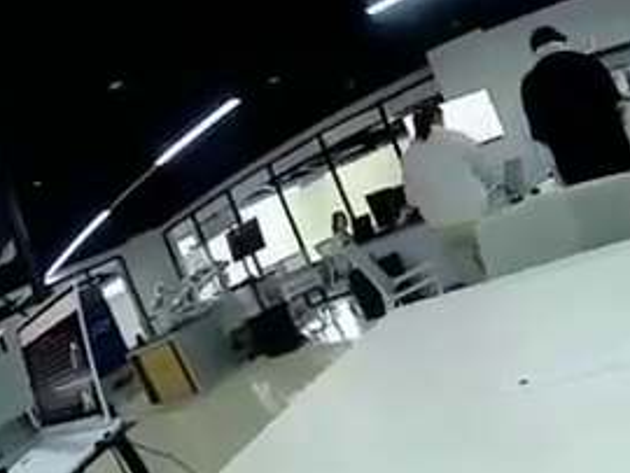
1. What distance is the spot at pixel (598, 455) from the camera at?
356 mm
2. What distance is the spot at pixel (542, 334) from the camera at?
691 mm
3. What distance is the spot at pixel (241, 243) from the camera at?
4310 mm
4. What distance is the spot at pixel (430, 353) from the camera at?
853 mm
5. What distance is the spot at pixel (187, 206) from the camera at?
5406 mm
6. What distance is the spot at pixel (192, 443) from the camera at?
3112 mm
